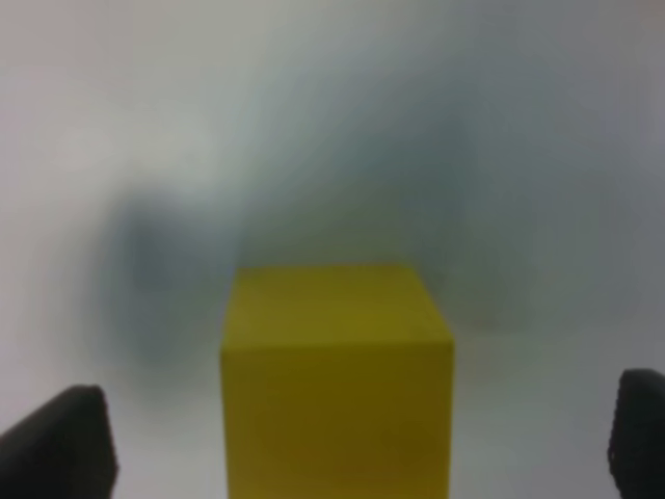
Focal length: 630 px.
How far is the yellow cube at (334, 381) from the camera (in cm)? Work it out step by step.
True span ≈ 3.9 cm
Endpoints: (221, 381), (452, 381)
Apparent span = 452 − 221 = 231 px
Depth = focal length × true span ÷ apparent span = 630 × 3.9 ÷ 231 = 10.6 cm
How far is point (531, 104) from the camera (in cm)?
14.2
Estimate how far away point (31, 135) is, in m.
0.14
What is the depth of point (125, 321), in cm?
14.7
